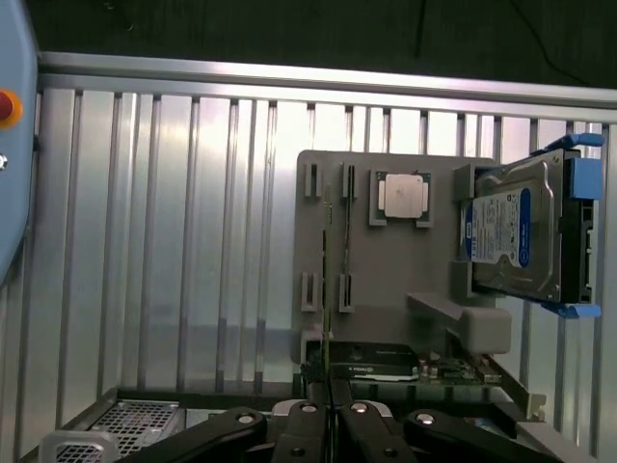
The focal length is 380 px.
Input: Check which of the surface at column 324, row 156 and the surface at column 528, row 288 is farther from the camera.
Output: surface at column 324, row 156
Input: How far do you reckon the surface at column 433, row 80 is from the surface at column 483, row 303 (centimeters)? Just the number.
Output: 24.0
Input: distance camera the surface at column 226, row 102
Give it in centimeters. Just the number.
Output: 39.2
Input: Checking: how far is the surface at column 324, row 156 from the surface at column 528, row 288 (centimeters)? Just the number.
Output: 21.9
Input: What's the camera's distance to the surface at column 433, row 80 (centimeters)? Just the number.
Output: 40.0
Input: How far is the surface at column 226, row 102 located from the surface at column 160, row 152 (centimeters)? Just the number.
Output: 8.5
